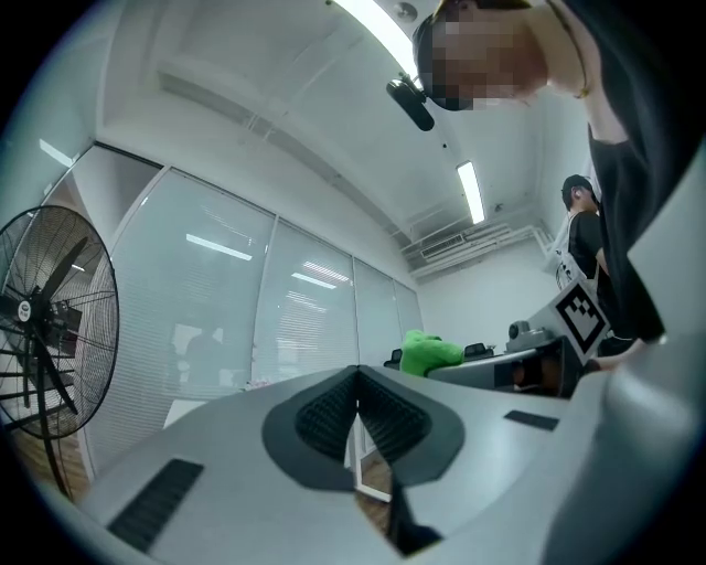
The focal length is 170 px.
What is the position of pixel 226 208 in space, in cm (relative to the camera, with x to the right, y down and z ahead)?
(-98.6, -59.5, 105.9)

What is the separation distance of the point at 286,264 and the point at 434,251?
2.744 meters

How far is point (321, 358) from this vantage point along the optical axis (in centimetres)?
128.8

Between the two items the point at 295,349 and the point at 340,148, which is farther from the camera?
the point at 340,148

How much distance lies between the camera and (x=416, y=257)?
358.3cm

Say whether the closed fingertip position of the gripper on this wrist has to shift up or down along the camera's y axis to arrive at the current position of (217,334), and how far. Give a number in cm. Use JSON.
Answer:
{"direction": "down", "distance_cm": 25.9}

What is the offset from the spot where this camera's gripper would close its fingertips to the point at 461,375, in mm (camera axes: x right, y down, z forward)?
(87, 27, 8)

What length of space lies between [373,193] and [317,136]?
3.563 ft

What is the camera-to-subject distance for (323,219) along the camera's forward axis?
1885mm

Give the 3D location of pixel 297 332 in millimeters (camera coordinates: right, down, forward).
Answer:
(-420, 381, 1214)

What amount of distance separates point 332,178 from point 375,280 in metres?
1.621

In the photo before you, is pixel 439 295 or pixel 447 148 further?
pixel 439 295

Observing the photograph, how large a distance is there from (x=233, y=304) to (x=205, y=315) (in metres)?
0.189

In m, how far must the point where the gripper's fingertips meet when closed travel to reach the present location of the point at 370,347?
1.772

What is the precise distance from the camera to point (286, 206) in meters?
1.509

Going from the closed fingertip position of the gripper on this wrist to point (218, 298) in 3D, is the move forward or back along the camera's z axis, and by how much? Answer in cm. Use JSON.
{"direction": "forward", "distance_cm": 77.7}

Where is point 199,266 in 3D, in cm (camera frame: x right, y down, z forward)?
(-97.3, -10.8, 83.4)

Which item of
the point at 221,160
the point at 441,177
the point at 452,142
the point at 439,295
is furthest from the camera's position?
the point at 439,295

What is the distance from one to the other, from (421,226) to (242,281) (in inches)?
120.52

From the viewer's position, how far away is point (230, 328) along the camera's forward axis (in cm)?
88.8

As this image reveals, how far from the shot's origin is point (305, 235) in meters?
1.610

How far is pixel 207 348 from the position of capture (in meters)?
0.754

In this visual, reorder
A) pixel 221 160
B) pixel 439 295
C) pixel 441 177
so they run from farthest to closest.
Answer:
1. pixel 439 295
2. pixel 441 177
3. pixel 221 160

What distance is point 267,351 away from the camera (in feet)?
3.286

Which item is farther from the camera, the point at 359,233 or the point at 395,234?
the point at 395,234

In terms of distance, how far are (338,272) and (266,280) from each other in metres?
0.802

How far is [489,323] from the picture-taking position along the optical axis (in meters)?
2.363
